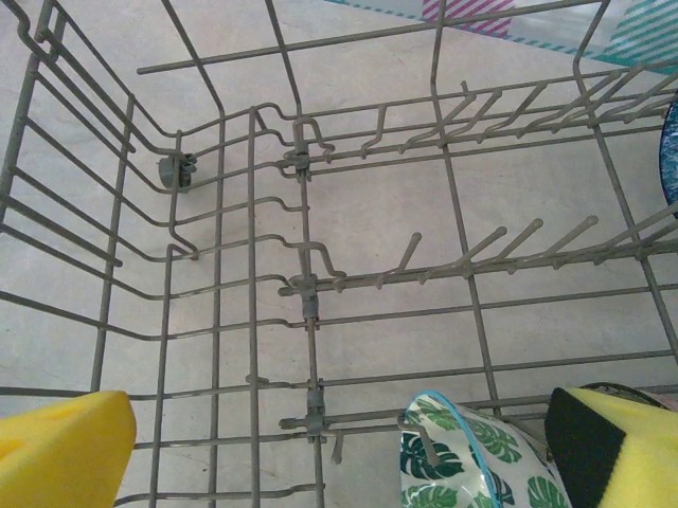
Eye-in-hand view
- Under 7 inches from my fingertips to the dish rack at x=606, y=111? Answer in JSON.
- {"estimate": false}
